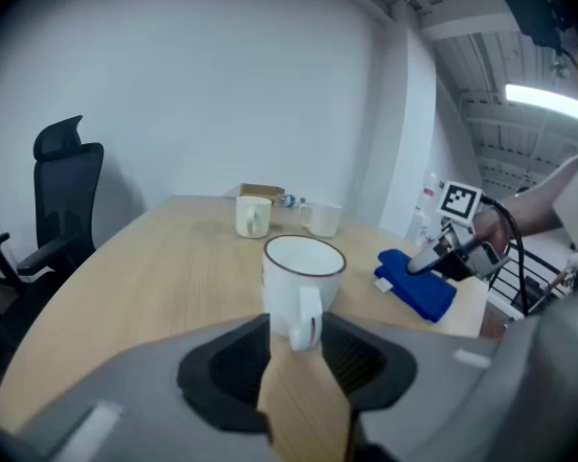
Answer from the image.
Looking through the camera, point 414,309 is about 20.8 cm away.
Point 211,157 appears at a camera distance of 73.8 cm.
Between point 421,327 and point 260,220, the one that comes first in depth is point 421,327.
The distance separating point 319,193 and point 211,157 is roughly 69.7 cm.
